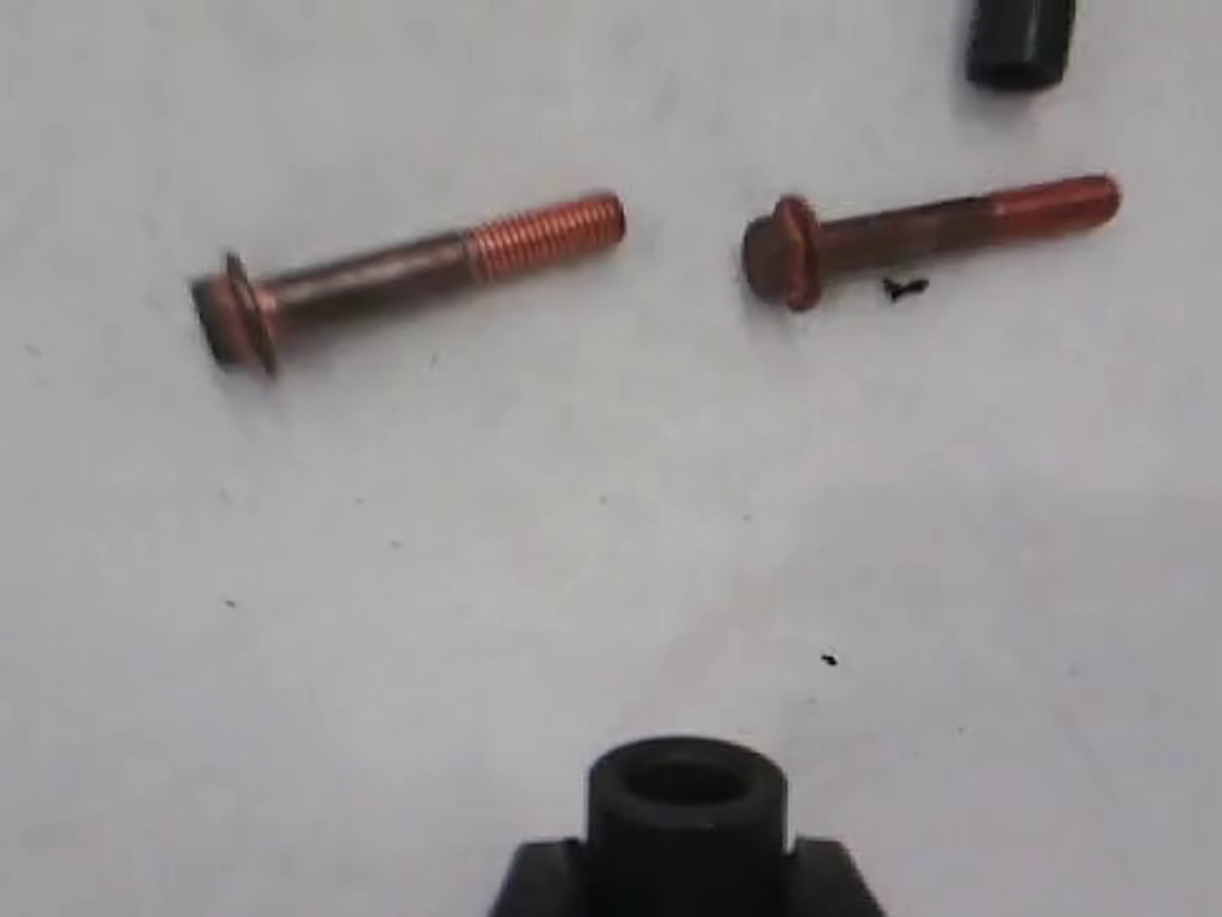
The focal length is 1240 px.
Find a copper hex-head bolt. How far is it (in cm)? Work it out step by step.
Pixel: (251, 317)
Endpoints: (202, 321), (573, 260)
Size in the image = sqrt((573 - 202)^2 + (321 - 260)^2) = 376 px
Real size: about 6.7 cm
Depth = focal length * real size / size in the image = 1240 * 6.7 / 376 = 22.1 cm
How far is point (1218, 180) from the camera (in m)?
0.26
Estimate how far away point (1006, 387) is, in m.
0.26
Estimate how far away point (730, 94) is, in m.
0.23
